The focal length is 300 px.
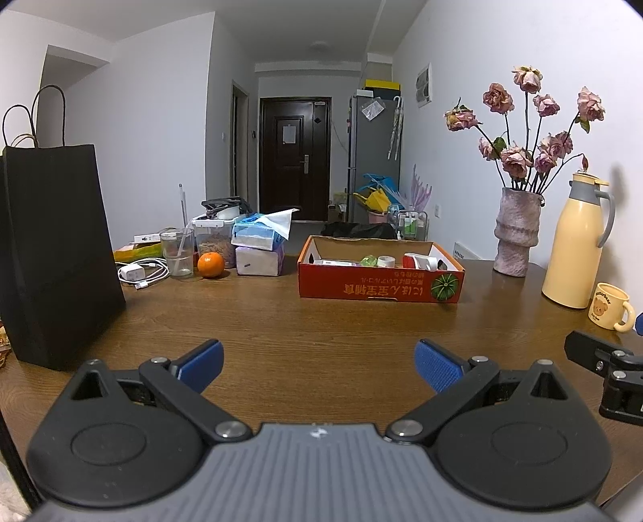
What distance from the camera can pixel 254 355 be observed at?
408 mm

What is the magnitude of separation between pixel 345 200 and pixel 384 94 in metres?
1.988

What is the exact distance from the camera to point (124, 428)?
0.050 m

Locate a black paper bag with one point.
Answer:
(56, 256)

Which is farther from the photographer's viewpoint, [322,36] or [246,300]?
[322,36]

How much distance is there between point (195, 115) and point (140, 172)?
2.761 ft

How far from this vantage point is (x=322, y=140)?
4.658m

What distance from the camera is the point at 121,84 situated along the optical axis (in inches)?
90.56

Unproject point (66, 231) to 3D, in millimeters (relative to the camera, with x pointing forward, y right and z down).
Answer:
(352, -406, -58)

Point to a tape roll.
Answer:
(386, 262)

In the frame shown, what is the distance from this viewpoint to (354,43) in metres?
3.155

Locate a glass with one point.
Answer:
(177, 252)

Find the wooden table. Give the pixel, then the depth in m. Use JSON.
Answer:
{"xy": [321, 333], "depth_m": 0.472}

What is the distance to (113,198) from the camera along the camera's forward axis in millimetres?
2712

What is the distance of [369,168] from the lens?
314.4cm

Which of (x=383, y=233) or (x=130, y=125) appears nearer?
(x=383, y=233)

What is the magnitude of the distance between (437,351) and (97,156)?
12.369ft

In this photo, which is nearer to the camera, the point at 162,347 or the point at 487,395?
the point at 487,395

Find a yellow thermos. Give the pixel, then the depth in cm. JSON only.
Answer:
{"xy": [575, 245], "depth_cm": 49.9}

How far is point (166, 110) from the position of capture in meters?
2.454

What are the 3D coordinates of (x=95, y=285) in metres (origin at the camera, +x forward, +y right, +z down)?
(0.431, -0.404, 0.031)

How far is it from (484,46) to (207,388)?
182.6 centimetres

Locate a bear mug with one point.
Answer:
[610, 307]
